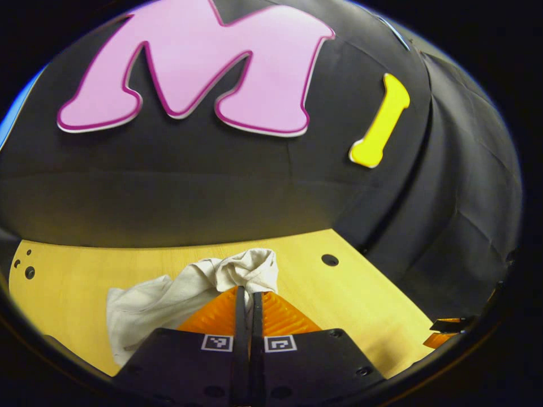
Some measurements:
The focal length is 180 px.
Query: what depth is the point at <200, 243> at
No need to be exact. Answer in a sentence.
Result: The point at <200, 243> is at a depth of 39cm.
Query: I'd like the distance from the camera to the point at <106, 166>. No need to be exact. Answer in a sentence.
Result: The scene depth at the point at <106, 166> is 16cm.
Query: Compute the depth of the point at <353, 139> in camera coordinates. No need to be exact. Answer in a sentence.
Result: The range from the camera to the point at <353, 139> is 34cm.
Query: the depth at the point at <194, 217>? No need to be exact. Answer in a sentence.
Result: The distance between the lens and the point at <194, 217> is 31cm.
